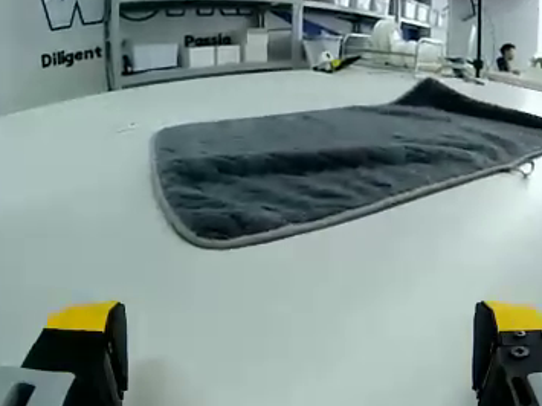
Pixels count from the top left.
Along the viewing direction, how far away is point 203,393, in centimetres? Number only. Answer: 11.8
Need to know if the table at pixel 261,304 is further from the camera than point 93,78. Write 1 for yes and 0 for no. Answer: 0
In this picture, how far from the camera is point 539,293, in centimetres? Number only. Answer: 14.2
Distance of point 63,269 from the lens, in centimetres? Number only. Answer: 18.3
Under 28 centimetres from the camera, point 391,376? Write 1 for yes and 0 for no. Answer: 1
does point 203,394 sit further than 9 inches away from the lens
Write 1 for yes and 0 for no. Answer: 0
